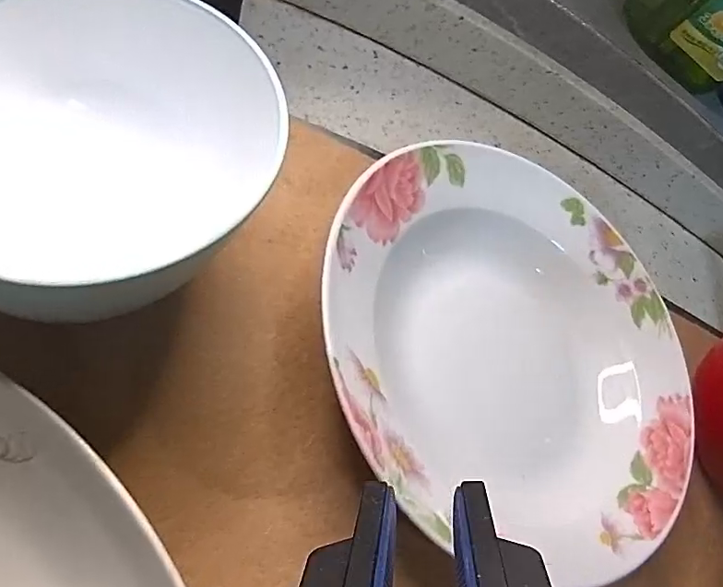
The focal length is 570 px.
1. How far away from the viewer does the tan mat @ (212,404) sit, in inches?
The tan mat @ (212,404) sits about 6.3 in away.
2. Is the floral soup plate @ (509,364) more remote from the camera than the surface at (520,565)? Return a boolean.
true
3. What distance is the surface at (350,88) from the camera at, in inches?
11.7 in, roughly.
4. Does the surface at (224,280) or the surface at (250,176) sit farther from the camera?
the surface at (224,280)
5. What is the depth value of the surface at (420,163), in inches?
About 8.0 in from the camera.
6. I need the actual distance from the floral soup plate @ (509,364) to the surface at (520,565), not the on-screen one. Give it in inches.
Just about 5.4 in.
